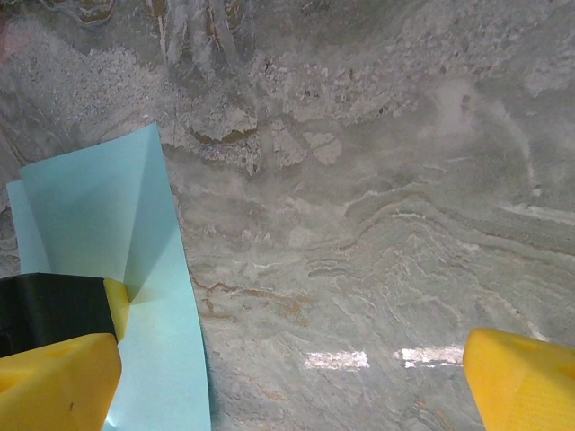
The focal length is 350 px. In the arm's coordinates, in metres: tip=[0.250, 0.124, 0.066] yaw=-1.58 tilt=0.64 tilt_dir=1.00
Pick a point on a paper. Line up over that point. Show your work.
Paper: at (94, 213)
Where the gripper would land: (362, 291)
Error right in the picture: about -0.175 m
Error up in the picture: about 0.023 m
Picture right, in the arm's axes = (cos(yaw), sin(yaw)) = (cos(-1.58), sin(-1.58)) = (-0.009, -1.000)
Picture up, in the arm's axes = (-sin(yaw), cos(yaw)) = (1.000, -0.009)
Move = error right * picture right + error up * picture up = -0.175 * (-0.009, -1.000) + 0.023 * (1.000, -0.009) = (0.025, 0.175) m
Goal = tip + move = (0.250, 0.124) + (0.025, 0.175) = (0.275, 0.299) m
Length of the move = sqrt(0.025^2 + 0.175^2) = 0.177 m
Lined up to begin with (within 0.02 m)? 0.177 >= 0.02, so no
